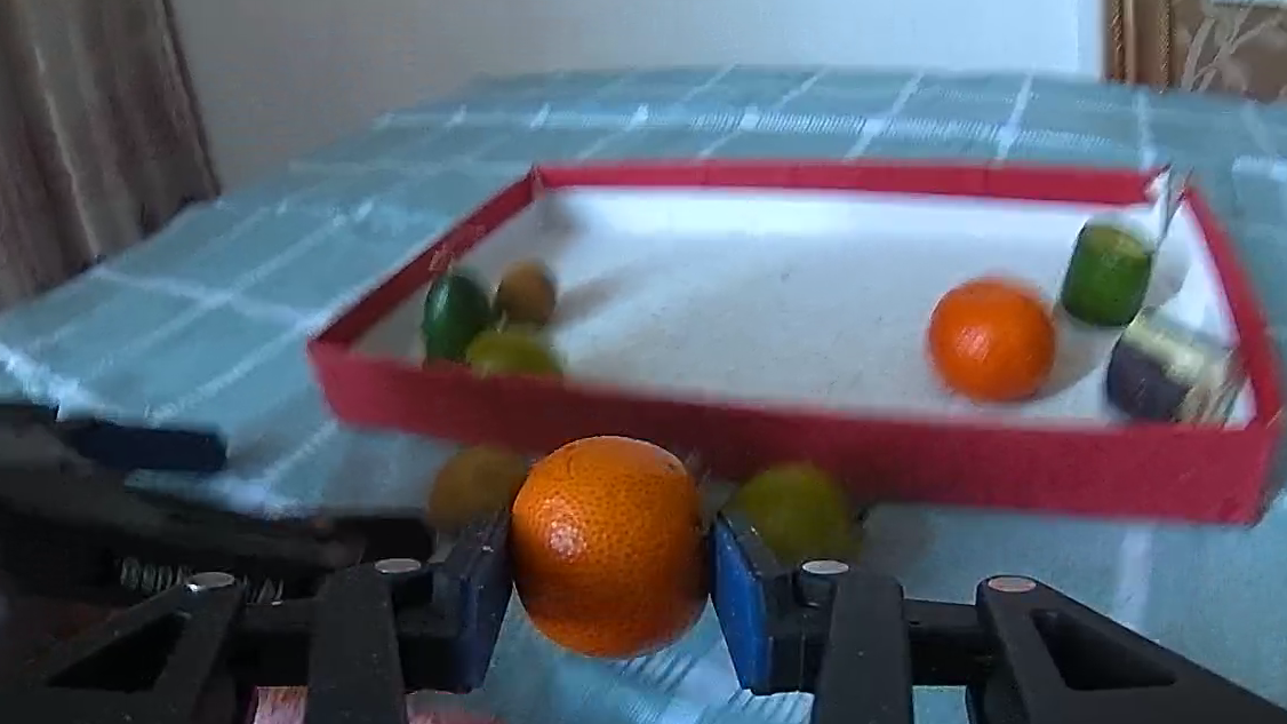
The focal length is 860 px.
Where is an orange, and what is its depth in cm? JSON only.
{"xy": [608, 563], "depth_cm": 12.0}
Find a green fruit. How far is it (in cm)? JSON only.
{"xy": [799, 511], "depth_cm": 19.2}
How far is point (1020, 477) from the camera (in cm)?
20.4
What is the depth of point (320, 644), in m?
0.075
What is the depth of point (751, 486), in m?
0.202
